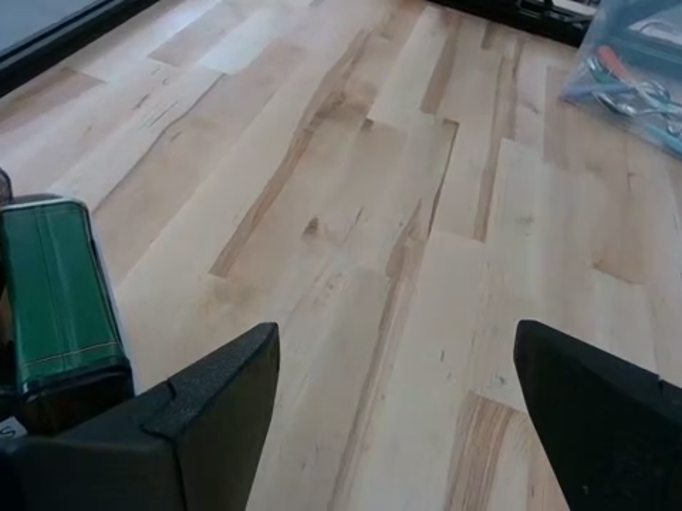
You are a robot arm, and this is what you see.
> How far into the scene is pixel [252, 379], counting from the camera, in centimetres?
8.6 centimetres.
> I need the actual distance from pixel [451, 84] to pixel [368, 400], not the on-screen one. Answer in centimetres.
39.0 centimetres.
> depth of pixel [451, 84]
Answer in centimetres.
51.3 centimetres.
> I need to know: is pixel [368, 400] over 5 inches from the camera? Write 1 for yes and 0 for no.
1
